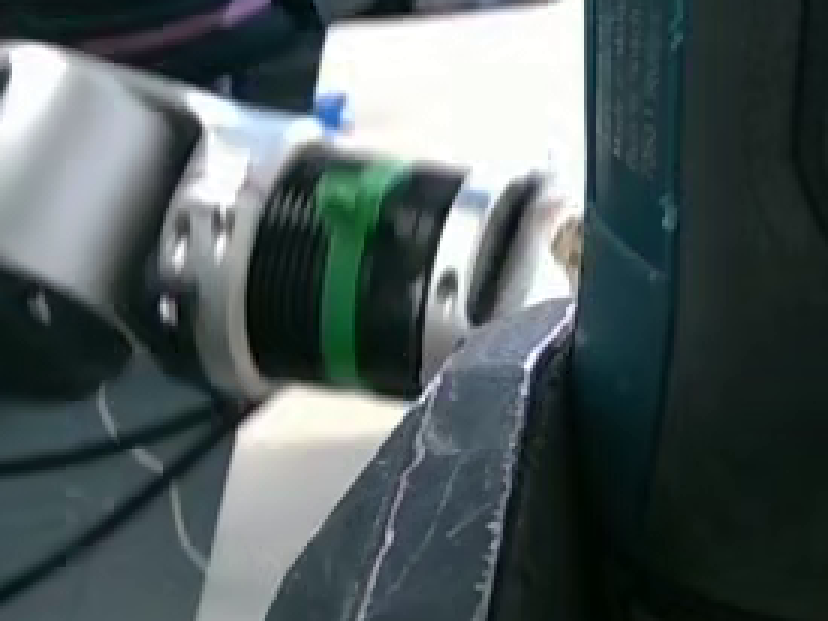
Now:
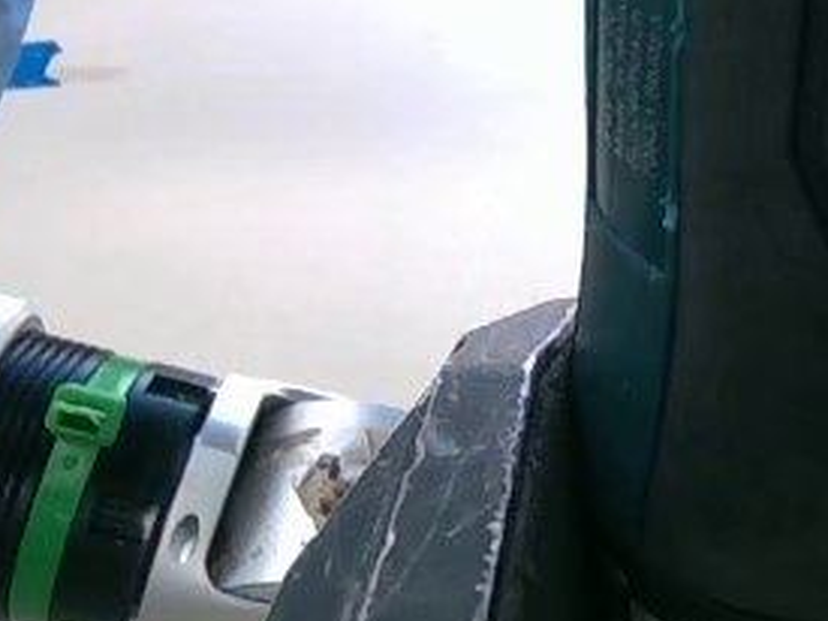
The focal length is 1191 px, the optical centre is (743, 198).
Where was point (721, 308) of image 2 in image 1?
on the gripper
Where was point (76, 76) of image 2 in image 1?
[370, 119]
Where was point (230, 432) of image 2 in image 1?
hidden
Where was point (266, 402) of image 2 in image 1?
hidden
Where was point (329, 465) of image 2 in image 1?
hidden
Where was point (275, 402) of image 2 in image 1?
hidden
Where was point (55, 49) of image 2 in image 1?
[348, 99]
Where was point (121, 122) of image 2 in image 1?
[417, 151]
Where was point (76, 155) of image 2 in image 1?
hidden
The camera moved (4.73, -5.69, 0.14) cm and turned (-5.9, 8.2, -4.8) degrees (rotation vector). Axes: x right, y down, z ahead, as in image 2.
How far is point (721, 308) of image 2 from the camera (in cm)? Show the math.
Match in image 1: it moves with the camera, so can't triangulate
Depth by eye ≈ 6.8 cm
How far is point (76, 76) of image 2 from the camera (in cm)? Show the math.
Match in image 1: (370, 119)
Lens distortion: too large to triangulate
Depth by eye ≈ 51.3 cm
